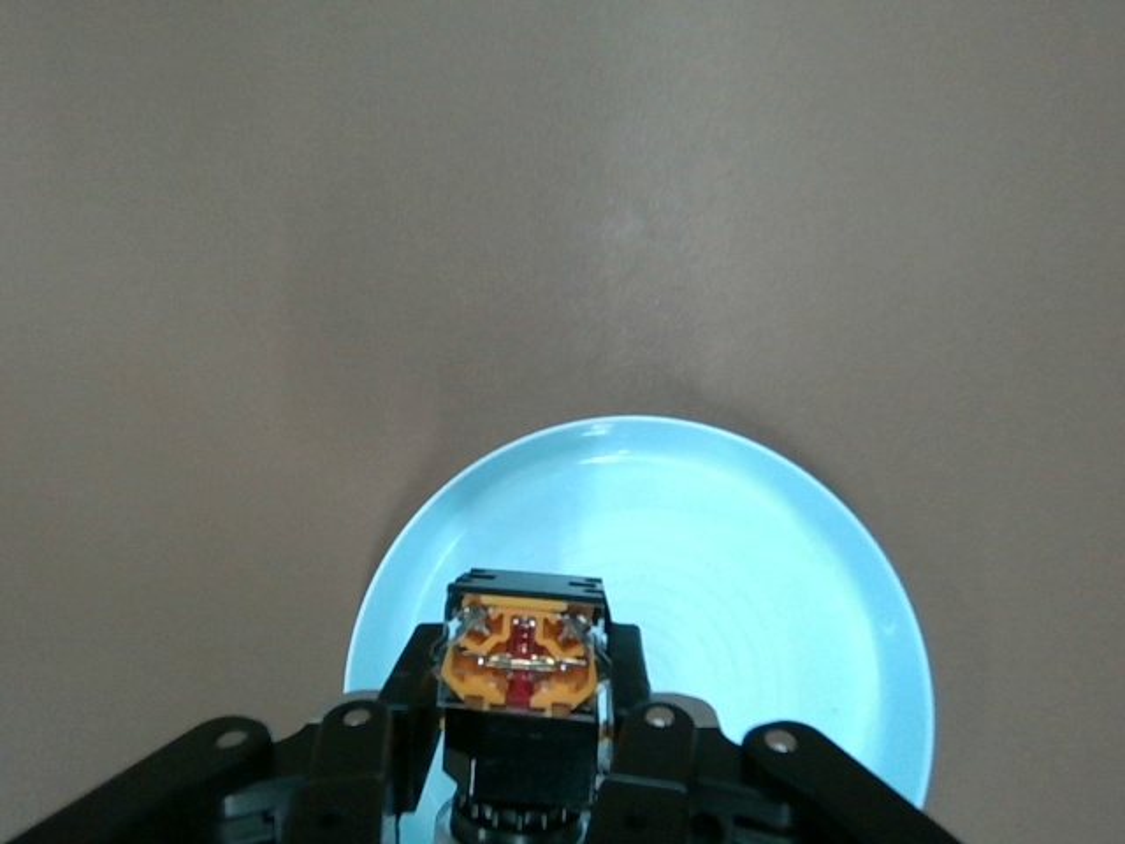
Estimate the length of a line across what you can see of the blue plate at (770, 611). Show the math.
Real span ≈ 16.6 cm
Opposite edges: (402, 532), (922, 637)
Span in the image = sqrt((922 - 402)^2 + (637 - 532)^2) = 530 px
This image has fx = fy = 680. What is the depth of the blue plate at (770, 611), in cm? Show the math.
Distance = focal length * real span / span in the image = 680 * 16.6 / 530 = 21.3 cm
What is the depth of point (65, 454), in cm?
24.5
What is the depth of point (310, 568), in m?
0.239
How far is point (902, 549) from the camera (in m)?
0.231
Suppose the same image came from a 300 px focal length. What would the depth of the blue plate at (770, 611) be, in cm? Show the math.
Distance = focal length * real span / span in the image = 300 * 16.6 / 530 = 9.4 cm
